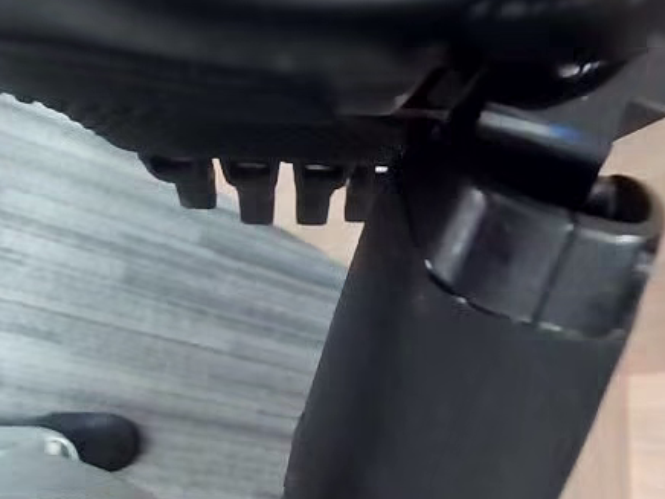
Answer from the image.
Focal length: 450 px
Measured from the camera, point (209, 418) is 22.9 inches away.
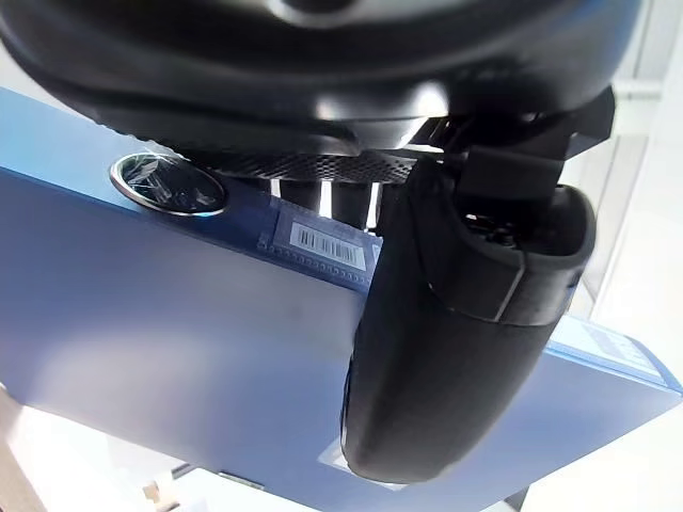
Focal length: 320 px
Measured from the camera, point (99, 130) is 3.9 inches away.
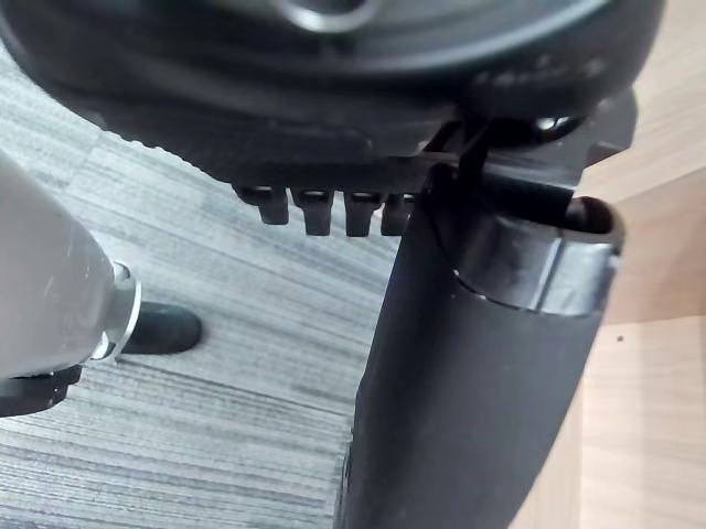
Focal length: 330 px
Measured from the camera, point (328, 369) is 22.3 inches away.
